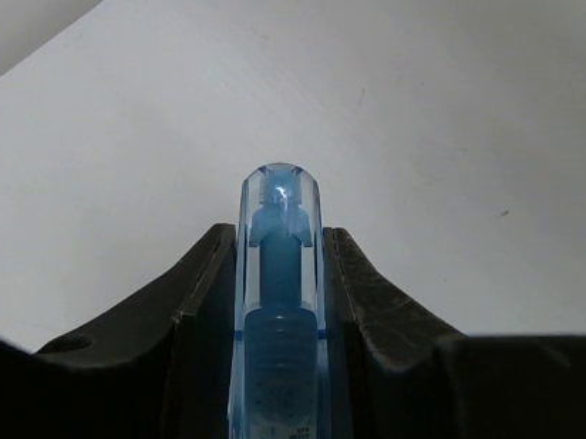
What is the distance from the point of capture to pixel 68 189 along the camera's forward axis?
33.8 centimetres

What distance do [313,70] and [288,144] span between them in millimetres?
52

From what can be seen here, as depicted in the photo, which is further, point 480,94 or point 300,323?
point 480,94

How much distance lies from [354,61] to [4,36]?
26.0 cm

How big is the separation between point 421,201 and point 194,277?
0.191m

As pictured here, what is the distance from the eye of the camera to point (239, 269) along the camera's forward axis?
0.136 meters

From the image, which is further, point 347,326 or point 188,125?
point 188,125

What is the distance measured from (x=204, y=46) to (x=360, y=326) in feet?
1.021

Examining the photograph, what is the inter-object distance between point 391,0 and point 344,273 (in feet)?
0.894

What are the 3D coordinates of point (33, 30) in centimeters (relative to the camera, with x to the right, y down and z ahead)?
(-19.2, -14.0, 40.3)

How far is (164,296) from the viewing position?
3.82 inches

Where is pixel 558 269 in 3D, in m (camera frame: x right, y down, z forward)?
(0.118, 0.022, 0.247)

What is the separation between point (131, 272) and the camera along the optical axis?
305 mm

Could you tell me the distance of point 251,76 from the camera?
337 mm

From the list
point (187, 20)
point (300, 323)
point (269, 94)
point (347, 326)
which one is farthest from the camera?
point (187, 20)

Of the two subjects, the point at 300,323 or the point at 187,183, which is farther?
the point at 187,183

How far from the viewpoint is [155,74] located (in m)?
0.357

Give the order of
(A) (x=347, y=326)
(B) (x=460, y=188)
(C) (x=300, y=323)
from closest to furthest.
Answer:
1. (A) (x=347, y=326)
2. (C) (x=300, y=323)
3. (B) (x=460, y=188)

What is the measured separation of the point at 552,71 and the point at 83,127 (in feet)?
0.924

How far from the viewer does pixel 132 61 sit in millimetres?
367

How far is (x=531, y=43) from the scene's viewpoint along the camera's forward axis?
29.6cm

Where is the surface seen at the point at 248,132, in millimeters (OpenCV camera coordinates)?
(-26, -51, 321)

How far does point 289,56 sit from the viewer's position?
0.336m
